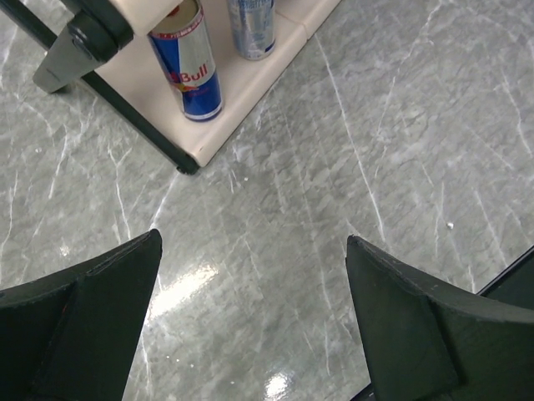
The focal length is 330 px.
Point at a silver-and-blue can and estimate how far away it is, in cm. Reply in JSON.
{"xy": [251, 16], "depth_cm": 34.8}
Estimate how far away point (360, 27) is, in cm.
46.0
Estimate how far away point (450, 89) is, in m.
0.432
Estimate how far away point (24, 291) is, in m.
0.082
